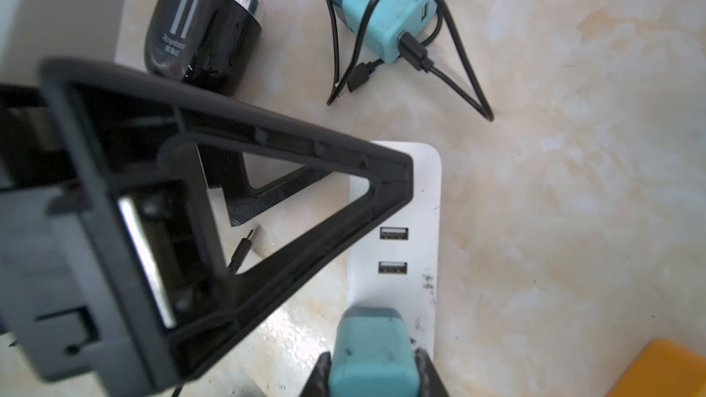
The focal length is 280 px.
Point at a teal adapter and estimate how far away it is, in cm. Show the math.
Location: (375, 378)
Opposite edges: (328, 389), (419, 389)
Apparent size = 419 - 328 = 91 px
Actual size ≈ 2.5 cm
Depth = focal length × actual size / apparent size = 280 × 2.5 / 91 = 7.7 cm
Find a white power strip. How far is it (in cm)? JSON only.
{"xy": [391, 260], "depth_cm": 12.2}
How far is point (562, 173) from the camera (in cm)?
15.3
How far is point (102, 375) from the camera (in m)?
0.060
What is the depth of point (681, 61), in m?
0.147
